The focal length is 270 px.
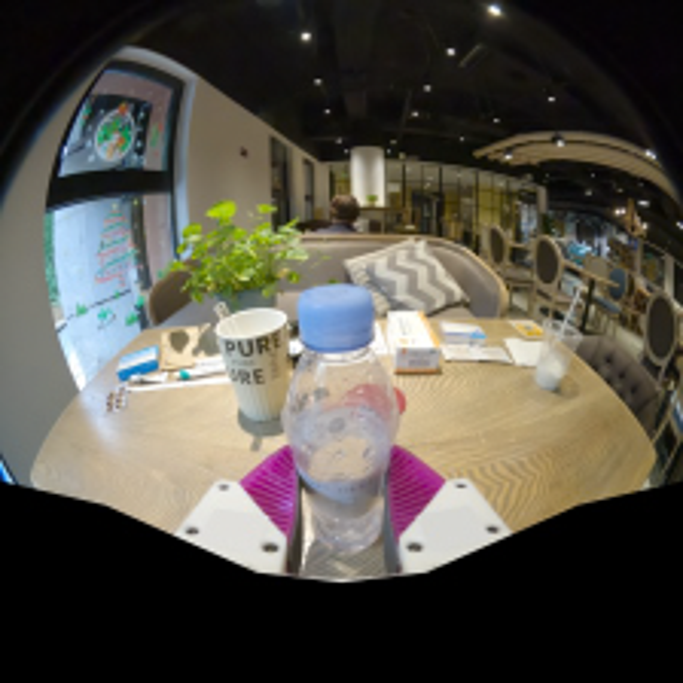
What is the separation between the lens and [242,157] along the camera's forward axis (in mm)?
2128

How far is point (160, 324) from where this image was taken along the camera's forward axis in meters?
1.162

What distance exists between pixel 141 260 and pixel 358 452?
5.997ft

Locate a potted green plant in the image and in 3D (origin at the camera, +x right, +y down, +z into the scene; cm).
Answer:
[239,260], at (-19.3, -14.7, 45.4)

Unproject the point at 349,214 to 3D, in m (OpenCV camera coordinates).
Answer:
(0.037, -0.796, 1.566)

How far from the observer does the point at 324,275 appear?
1.468 meters

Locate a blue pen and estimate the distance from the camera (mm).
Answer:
[160,376], 417 mm

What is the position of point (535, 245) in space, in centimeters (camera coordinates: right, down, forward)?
(186.5, -92.0, 195.3)

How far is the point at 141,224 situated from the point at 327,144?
529.4 centimetres

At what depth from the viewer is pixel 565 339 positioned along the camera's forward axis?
1.051 ft

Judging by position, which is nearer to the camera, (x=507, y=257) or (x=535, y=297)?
(x=535, y=297)

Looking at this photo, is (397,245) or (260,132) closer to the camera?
(397,245)

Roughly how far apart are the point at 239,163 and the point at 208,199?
78.1 cm

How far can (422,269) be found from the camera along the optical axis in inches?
49.28

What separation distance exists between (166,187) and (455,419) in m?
2.007

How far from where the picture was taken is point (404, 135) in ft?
14.001

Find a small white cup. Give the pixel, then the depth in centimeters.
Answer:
(550, 373), 35.5 centimeters

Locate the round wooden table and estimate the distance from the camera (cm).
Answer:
(519, 434), 28.7 cm

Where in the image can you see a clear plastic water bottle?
(343, 422)

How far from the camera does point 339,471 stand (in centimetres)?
9.8

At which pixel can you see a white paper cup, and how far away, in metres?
(254, 364), 0.289 metres

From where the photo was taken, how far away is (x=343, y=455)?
96mm

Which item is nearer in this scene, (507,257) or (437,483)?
(437,483)
